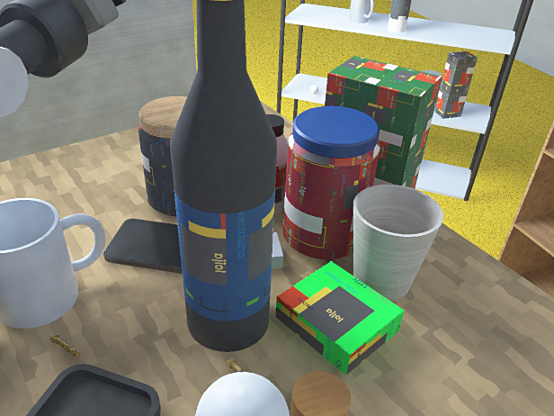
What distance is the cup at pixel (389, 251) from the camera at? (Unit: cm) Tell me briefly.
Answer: It's roughly 46 centimeters from the lens.
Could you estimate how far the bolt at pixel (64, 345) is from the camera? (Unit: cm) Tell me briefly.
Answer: The camera is 44 centimeters from the bolt at pixel (64, 345).
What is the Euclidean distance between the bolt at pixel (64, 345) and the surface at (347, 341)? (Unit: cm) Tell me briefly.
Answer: approx 24 centimeters
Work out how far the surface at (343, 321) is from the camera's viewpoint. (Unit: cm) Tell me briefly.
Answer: It's about 45 centimeters away.
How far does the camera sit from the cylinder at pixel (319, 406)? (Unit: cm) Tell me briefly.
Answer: Estimated at 38 centimeters.
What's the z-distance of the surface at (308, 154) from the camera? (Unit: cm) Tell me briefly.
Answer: Roughly 49 centimeters.
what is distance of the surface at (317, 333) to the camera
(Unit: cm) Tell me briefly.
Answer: 44 centimeters or so.
